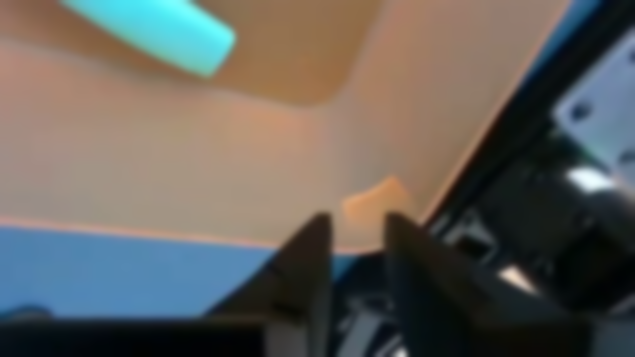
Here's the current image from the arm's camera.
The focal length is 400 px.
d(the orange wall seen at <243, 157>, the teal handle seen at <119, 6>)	6 cm
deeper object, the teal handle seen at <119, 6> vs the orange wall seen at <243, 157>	the orange wall
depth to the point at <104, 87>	14 cm
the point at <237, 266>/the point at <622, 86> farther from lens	the point at <237, 266>
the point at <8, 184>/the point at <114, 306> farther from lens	the point at <114, 306>
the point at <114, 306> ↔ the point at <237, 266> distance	6 cm
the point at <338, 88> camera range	16 cm
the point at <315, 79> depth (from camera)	16 cm
